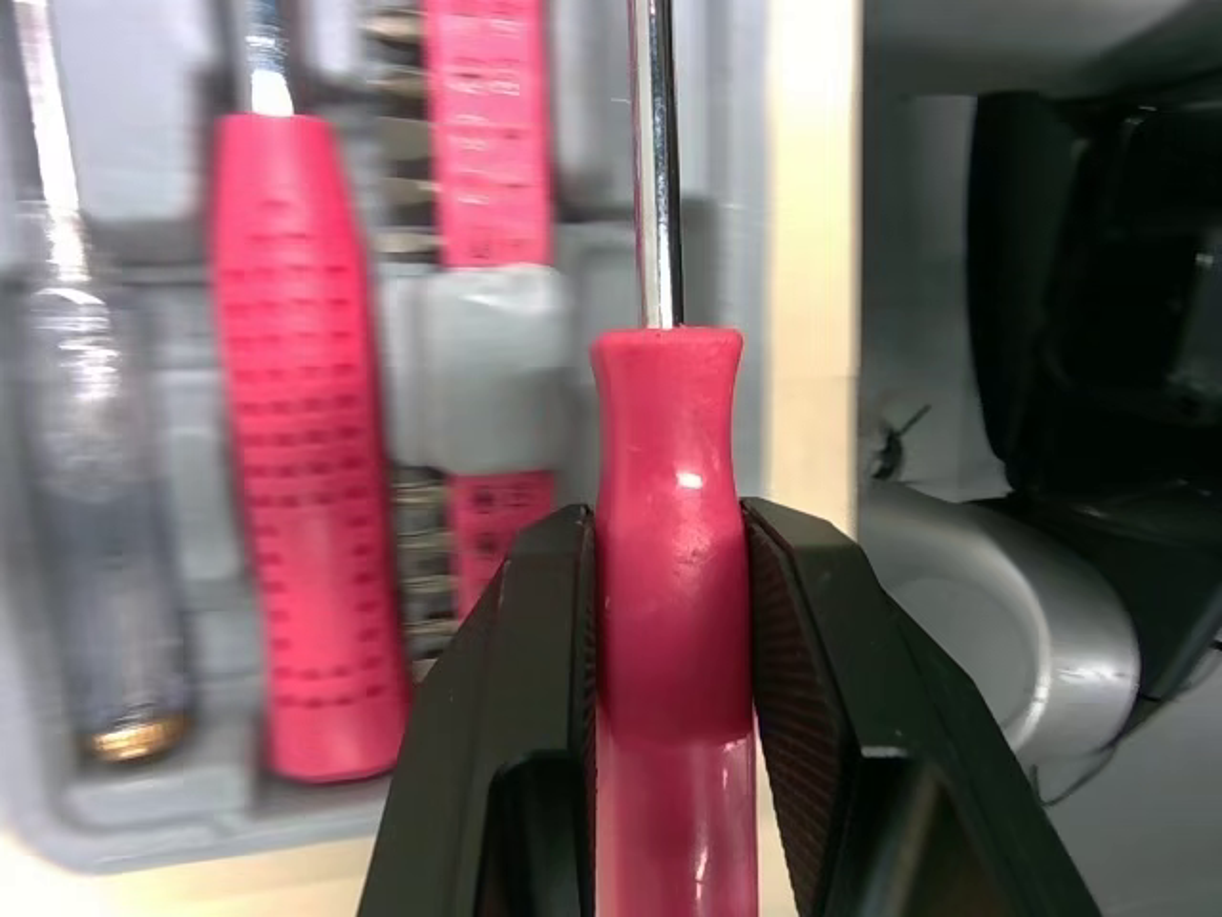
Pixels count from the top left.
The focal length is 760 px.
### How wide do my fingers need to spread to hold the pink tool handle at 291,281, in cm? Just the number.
2.3

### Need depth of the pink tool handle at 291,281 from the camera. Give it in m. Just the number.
0.121

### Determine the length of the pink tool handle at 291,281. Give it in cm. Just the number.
11.2

